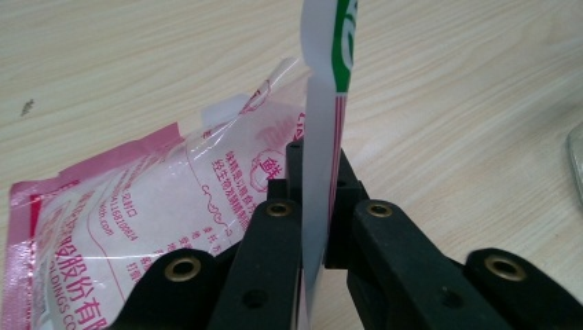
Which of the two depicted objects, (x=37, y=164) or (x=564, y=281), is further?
(x=37, y=164)

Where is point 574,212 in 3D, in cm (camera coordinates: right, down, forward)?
(16.1, 2.7, 16.8)

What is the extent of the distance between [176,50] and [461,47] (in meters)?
0.238

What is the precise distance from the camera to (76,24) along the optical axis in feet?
0.871

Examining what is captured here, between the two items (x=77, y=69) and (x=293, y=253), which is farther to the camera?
(x=77, y=69)

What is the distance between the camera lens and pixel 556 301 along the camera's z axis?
0.167 ft

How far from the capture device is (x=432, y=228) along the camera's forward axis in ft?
0.535

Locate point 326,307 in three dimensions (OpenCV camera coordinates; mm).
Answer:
(17, 68, 143)

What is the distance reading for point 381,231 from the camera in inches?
2.69

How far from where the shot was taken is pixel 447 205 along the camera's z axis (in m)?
0.171

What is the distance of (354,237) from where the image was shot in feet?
0.254

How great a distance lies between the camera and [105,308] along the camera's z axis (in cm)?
13.0

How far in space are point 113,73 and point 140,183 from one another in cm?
11.1

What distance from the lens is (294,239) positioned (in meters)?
0.067

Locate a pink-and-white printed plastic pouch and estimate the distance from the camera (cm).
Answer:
(139, 206), 16.6 cm

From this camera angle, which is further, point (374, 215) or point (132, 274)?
point (132, 274)

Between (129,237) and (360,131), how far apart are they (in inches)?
5.94

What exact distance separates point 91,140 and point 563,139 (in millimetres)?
312
